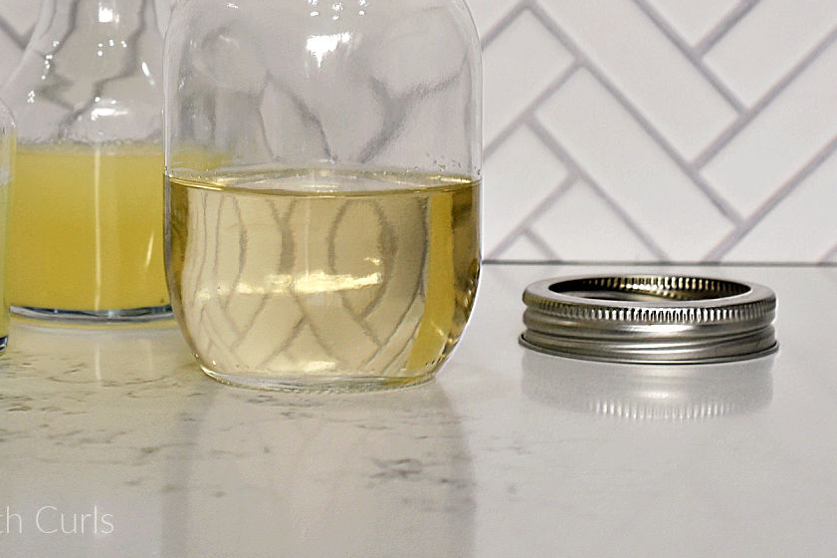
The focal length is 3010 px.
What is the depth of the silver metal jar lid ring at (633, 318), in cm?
81.0
